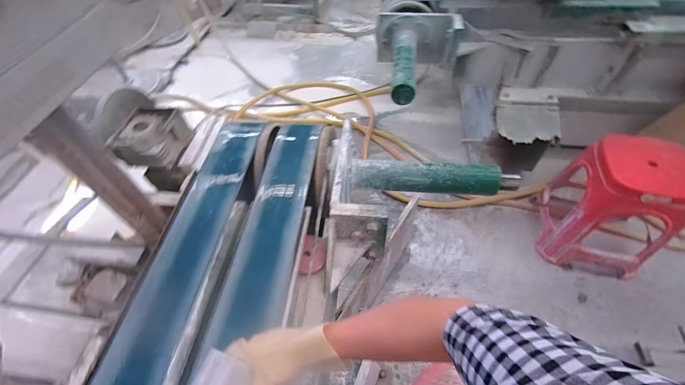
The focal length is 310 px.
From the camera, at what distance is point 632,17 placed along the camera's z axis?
1084 mm

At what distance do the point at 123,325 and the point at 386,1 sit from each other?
1.587m

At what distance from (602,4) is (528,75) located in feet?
1.109

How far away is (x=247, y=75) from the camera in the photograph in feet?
8.301

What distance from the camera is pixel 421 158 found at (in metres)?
1.762

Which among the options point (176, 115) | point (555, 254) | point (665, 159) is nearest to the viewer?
point (176, 115)

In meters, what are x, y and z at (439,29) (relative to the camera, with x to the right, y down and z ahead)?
(0.409, -0.685, 1.287)

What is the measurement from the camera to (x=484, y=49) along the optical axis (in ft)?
4.302

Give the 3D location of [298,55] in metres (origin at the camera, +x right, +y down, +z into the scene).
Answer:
(-0.373, -1.169, 2.612)

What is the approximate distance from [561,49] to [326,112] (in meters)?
1.312

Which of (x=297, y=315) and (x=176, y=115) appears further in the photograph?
(x=176, y=115)

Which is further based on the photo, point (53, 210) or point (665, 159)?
point (53, 210)

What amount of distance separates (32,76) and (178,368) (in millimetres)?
445

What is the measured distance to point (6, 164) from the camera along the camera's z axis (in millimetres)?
1826

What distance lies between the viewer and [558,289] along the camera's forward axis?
1.288 m

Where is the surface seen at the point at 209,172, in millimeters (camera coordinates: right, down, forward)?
(-322, -48, 739)

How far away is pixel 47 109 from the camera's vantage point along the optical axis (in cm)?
29.8

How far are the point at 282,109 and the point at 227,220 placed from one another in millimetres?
1584

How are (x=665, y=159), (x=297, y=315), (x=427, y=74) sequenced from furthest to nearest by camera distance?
1. (x=427, y=74)
2. (x=665, y=159)
3. (x=297, y=315)

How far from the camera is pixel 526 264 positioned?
1331mm

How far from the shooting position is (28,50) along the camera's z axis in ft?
0.913

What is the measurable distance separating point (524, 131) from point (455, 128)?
0.842 m
